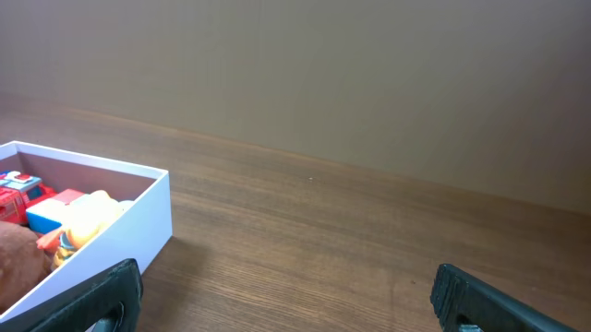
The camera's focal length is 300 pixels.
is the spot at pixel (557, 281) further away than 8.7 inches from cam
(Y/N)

Y

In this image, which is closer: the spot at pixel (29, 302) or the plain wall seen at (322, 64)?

spot at pixel (29, 302)

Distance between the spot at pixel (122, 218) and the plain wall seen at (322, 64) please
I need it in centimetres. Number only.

42.9

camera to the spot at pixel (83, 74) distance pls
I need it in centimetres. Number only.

67.0

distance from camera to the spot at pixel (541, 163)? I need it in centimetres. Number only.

55.0

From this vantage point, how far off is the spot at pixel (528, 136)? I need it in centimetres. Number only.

53.5

